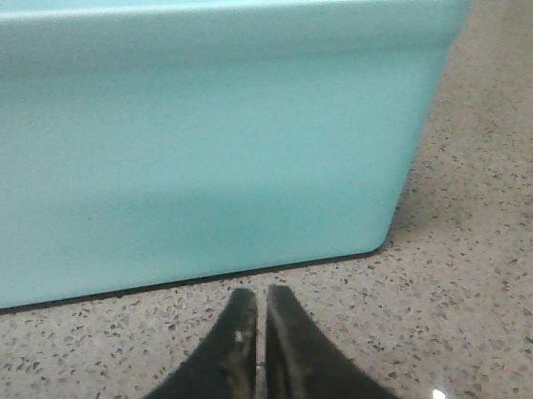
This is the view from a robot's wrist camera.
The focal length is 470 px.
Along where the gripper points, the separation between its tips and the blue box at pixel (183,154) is 4.4 cm.
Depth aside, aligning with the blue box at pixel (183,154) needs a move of 2.2 cm to the left and 3.7 cm up.
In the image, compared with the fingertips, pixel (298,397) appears lower.
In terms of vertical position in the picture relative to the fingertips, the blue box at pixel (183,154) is further up.
